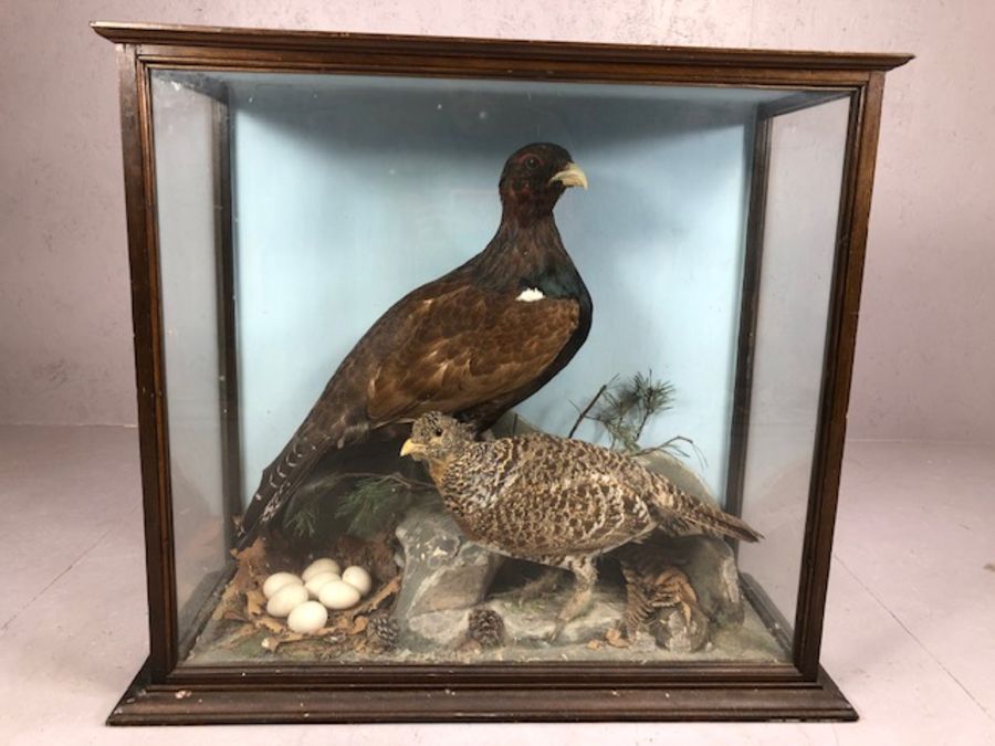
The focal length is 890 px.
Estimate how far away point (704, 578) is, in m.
1.466
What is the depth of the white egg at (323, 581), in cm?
143.8
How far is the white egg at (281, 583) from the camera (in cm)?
143.9
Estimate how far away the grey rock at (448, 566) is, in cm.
141.9
